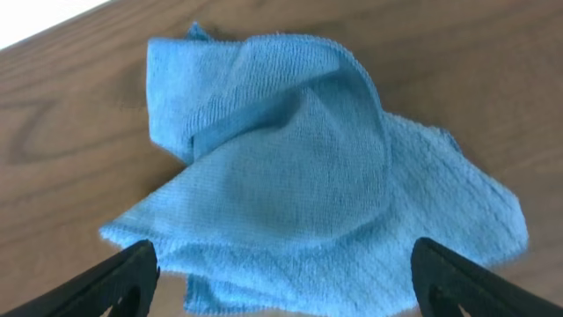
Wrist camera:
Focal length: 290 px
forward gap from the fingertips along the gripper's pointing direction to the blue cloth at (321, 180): 49 mm
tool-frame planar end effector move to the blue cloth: right by 20 mm; up by 4 mm
